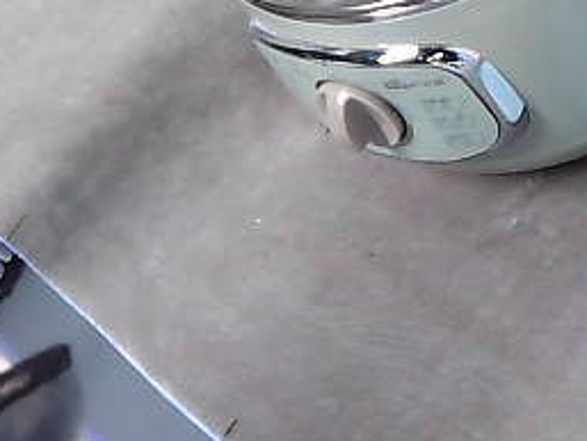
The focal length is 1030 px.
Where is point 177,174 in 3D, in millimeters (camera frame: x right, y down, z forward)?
(-63, -26, 583)

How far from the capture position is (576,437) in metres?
0.39

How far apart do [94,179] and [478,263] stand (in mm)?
262

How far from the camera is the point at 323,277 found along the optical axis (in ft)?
1.63

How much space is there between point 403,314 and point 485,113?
12.1cm

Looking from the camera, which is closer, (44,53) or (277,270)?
(277,270)

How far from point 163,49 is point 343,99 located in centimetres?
27.4

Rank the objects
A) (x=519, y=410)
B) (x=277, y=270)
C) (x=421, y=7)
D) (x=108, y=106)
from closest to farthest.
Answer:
(x=421, y=7)
(x=519, y=410)
(x=277, y=270)
(x=108, y=106)

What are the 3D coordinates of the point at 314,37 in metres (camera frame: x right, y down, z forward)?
(0.007, -0.068, 0.380)

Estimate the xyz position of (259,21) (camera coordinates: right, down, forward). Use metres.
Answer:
(-0.013, -0.078, 0.409)

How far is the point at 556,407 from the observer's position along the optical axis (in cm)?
40.1

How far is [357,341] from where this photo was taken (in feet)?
1.54

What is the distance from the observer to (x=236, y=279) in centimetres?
52.5

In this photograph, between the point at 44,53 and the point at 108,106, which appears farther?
the point at 44,53

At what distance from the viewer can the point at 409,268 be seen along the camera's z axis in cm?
47.0

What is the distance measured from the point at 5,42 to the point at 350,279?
0.37 meters

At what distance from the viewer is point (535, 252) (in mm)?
436

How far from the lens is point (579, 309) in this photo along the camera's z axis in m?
0.41

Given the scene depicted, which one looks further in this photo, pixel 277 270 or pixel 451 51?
pixel 277 270

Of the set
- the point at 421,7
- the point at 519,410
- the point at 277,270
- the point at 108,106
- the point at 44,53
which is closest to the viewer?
the point at 421,7

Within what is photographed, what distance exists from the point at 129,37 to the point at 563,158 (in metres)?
0.34

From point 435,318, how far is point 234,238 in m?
0.13

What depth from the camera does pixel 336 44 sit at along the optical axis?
374 mm
